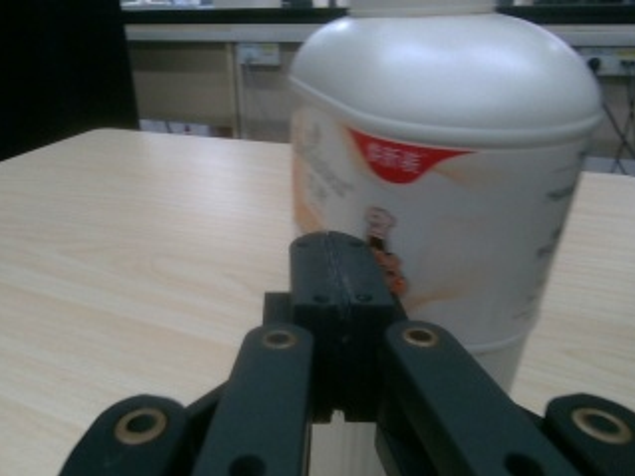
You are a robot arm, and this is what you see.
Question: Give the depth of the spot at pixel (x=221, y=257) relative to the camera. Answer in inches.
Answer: 14.2 inches

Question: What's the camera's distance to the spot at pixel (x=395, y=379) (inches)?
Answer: 2.7 inches

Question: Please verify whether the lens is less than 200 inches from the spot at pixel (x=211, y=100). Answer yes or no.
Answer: yes

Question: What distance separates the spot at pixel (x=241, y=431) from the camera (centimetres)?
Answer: 5.2 centimetres

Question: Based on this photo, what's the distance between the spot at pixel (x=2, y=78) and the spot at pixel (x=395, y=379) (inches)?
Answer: 58.3 inches

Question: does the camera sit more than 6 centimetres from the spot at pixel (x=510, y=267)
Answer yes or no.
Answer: yes

